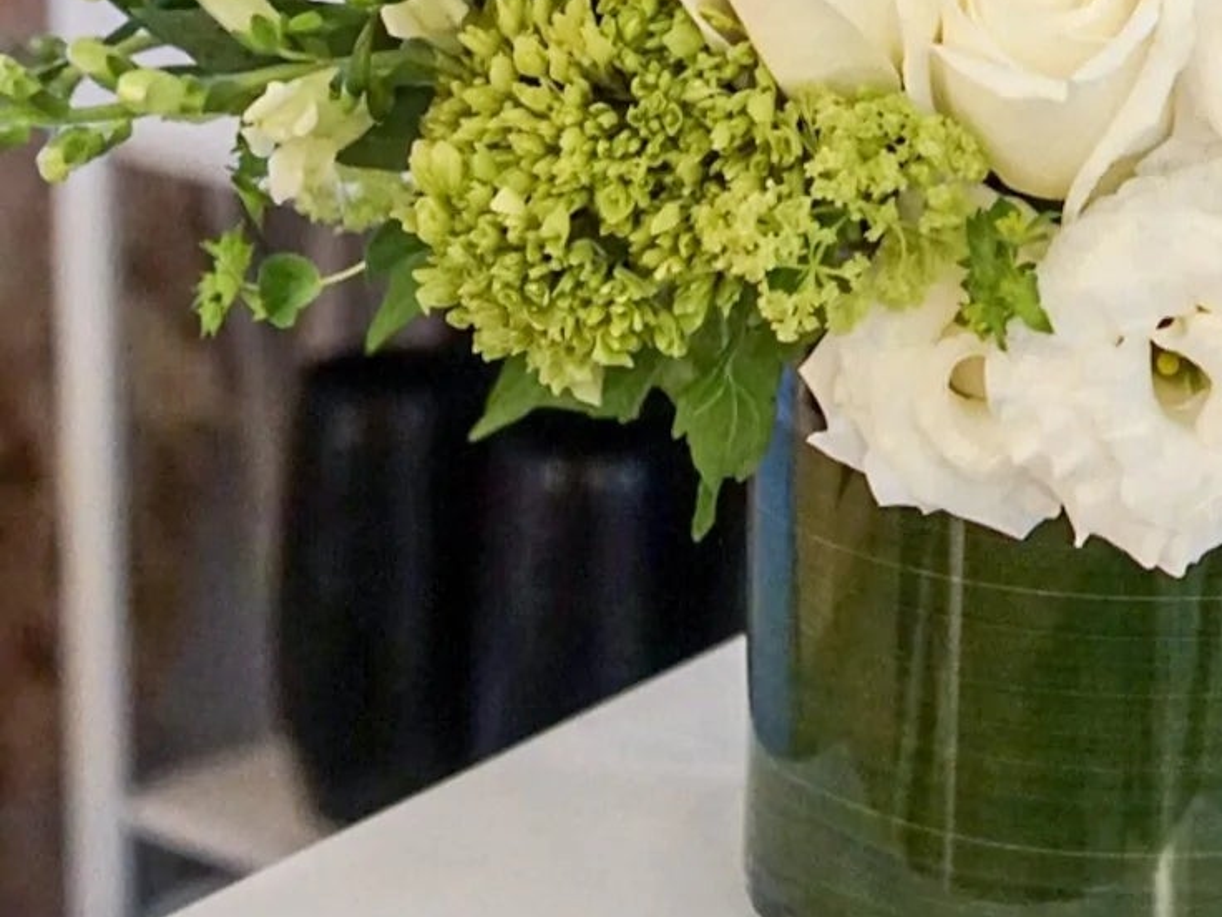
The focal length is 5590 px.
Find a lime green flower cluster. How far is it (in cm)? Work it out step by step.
Location: (664, 183)
Edge pixels: (415, 161), (963, 211)
Size in the image = √((963 - 415)² + (211 - 161)²) = 550 px
Actual size ≈ 10.7 cm
Distance = focal length × actual size / size in the image = 5590 × 10.7 / 550 = 108.8 cm
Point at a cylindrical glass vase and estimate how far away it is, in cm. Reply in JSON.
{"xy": [1113, 756], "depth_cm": 116.4}
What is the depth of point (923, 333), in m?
1.118
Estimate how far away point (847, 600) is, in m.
1.188
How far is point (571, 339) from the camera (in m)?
1.093
